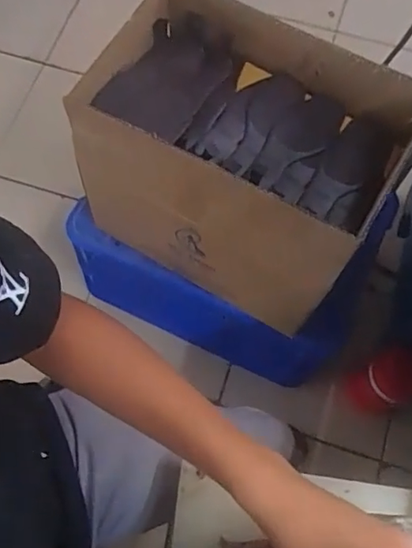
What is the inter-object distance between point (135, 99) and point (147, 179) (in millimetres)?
112

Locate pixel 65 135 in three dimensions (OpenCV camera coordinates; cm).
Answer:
(-44.0, -43.4, 169.4)

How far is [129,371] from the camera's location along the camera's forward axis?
1.346 ft

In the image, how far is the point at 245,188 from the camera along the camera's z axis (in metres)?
0.707

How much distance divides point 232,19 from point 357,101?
8.97 inches

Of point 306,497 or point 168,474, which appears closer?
point 306,497

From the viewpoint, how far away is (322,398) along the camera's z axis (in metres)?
1.216

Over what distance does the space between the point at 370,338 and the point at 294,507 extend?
0.817 m

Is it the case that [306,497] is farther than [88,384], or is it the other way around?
[88,384]

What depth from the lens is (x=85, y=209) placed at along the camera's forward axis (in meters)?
1.087

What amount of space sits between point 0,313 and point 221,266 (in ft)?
1.956

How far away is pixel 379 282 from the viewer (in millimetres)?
1125

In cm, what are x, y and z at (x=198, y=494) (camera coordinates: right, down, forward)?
(-0.8, 22.4, 53.8)

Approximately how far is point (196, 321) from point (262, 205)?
475 mm

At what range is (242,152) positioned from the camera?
2.712ft

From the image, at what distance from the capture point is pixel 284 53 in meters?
0.860

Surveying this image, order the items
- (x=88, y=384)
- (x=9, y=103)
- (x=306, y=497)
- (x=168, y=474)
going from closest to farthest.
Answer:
(x=306, y=497) → (x=88, y=384) → (x=168, y=474) → (x=9, y=103)

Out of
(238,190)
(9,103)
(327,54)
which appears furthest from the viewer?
(9,103)

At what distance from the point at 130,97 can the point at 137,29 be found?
0.145 meters

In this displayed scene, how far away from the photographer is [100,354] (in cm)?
41.6

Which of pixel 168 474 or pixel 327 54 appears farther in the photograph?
pixel 327 54

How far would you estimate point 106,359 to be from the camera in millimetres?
415

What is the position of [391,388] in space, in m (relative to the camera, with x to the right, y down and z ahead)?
(0.379, 0.236, 1.132)
